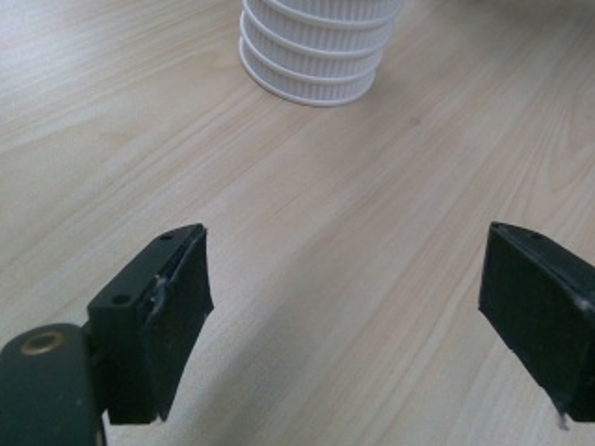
### Which is closer to the camera if you compare the spot at pixel (560, 214) and the spot at pixel (43, 149)?
A) the spot at pixel (43, 149)
B) the spot at pixel (560, 214)
A) the spot at pixel (43, 149)

### does the spot at pixel (343, 45) sit further than 0.37 m away from the lens
A) Yes
B) No
B) No

### How much is the distance from the spot at pixel (352, 428) to the spot at pixel (343, 45)?
A) 0.031 m
B) 0.160 m
C) 0.053 m
D) 0.092 m
B) 0.160 m

### Range to the spot at pixel (13, 205)?
A) 0.529 m
B) 0.159 m
C) 0.290 m
D) 0.087 m
B) 0.159 m

### which is deeper the spot at pixel (385, 300) or the spot at pixel (352, 428)
A) the spot at pixel (385, 300)
B) the spot at pixel (352, 428)
A) the spot at pixel (385, 300)

### Work out how far the spot at pixel (233, 327) is from the camera's viewpoint.
A) 0.148 m
B) 0.071 m
A) 0.148 m

### Estimate how far the spot at pixel (13, 205) lies from the spot at pixel (233, 327) in the physical scene.
A) 0.189 m
B) 0.099 m
C) 0.052 m
D) 0.359 m
B) 0.099 m

